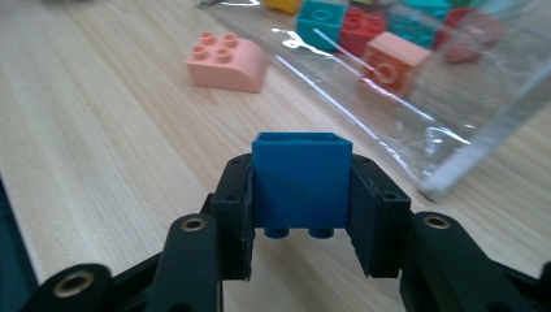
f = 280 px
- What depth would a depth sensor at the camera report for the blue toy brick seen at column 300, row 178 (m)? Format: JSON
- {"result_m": 0.089}
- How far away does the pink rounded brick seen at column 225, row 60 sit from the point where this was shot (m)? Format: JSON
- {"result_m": 0.176}
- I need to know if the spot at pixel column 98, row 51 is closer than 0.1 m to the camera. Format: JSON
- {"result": false}
